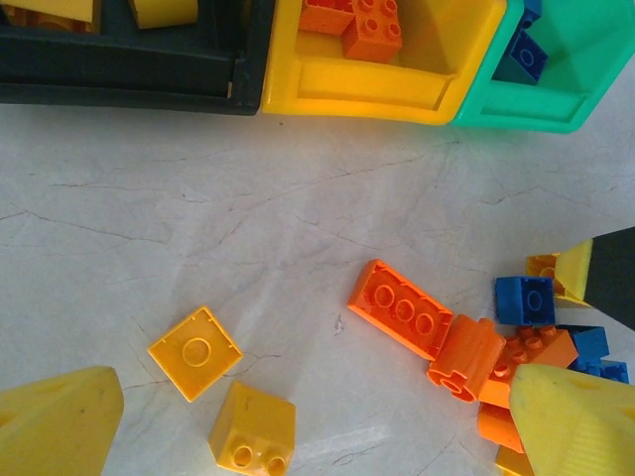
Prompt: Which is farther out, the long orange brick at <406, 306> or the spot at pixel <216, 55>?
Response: the long orange brick at <406, 306>

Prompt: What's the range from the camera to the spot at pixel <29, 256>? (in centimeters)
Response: 17 cm

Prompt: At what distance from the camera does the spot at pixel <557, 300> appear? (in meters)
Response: 0.29 m

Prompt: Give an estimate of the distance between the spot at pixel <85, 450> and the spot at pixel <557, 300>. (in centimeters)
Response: 31 cm

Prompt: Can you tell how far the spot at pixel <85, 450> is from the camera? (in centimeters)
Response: 8 cm

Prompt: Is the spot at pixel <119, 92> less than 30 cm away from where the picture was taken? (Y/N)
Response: Y

